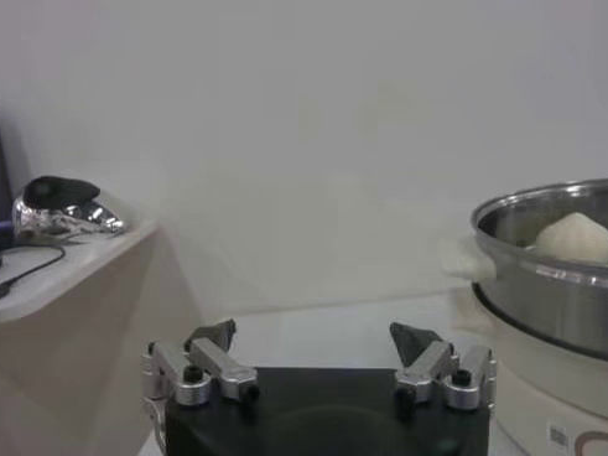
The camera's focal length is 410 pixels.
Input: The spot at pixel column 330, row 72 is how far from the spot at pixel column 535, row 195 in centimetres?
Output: 35.7 cm
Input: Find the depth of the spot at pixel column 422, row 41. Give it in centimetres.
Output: 63.7 cm
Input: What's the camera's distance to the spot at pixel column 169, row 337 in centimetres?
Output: 79.1 cm
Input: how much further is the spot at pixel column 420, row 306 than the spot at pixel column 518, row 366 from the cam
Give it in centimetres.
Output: 35.6 cm
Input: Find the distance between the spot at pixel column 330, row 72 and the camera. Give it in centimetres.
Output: 65.5 cm
